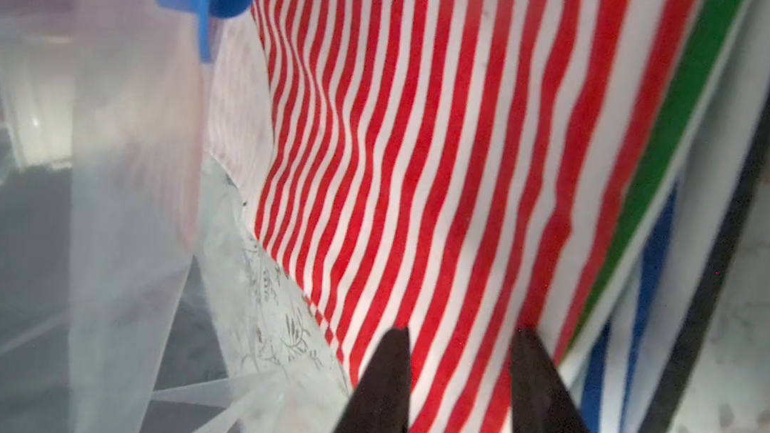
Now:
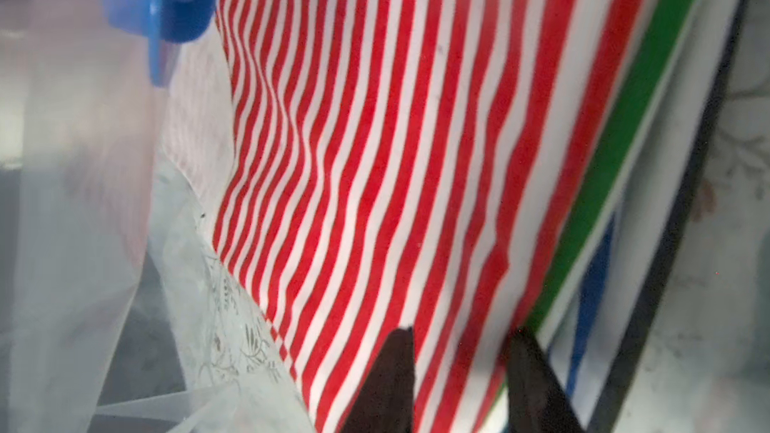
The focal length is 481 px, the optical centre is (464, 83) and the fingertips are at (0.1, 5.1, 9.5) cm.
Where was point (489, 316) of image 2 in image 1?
[553, 283]
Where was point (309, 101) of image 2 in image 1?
[348, 81]
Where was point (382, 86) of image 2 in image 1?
[424, 59]
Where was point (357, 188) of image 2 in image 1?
[401, 166]
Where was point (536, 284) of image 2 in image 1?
[601, 248]
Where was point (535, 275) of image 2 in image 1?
[600, 238]
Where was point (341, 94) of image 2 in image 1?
[382, 72]
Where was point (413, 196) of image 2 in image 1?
[461, 169]
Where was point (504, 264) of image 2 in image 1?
[567, 228]
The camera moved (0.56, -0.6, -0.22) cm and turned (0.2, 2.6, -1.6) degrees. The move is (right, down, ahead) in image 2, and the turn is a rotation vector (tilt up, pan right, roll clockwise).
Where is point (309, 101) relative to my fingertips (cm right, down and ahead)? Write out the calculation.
Match in image 1: (348, 81)
Lens distortion: small, but non-square pixels can throw off triangulation
Depth by eye ≈ 14.4 cm
Right of the camera = (x - centre x) * depth / focal length = (309 - 464) * 14.4 / 481 = -4.6 cm
Down from the camera = (y - centre y) * depth / focal length = (101 - 83) * 14.4 / 481 = 0.5 cm
From the fingertips = (right, down, depth) - fingertips = (-4.6, 0.5, 14.4) - (0.1, 5.1, 9.5) = (-4.7, -4.6, 4.9) cm
Between the fingers? no
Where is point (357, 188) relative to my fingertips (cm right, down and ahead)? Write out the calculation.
Match in image 1: (401, 166)
Lens distortion: small
Corrected for the turn = (401, 166) rotated by (-0.2, -2.6, 1.6) degrees = (376, 166)
Shift in y = 166 - 188 = -22 px
Pixels from centre = 166 - 83 = 83 px
Depth = (focal length * move down - pixels from centre * move ahead) / shift = (481 * (-0.6) - 83 * (-0.22)) / (-22) = (-288.6 - (-18.26)) / (-22) = -270.34 / (-22) = 12.3 cm
Right of the camera ≈ -2.7 cm
Down from the camera ≈ 2.5 cm
From the fingertips = (right, down, depth) - fingertips = (-2.7, 2.5, 12.3) - (0.1, 5.1, 9.5) = (-2.8, -2.6, 2.8) cm
Between the fingers? no
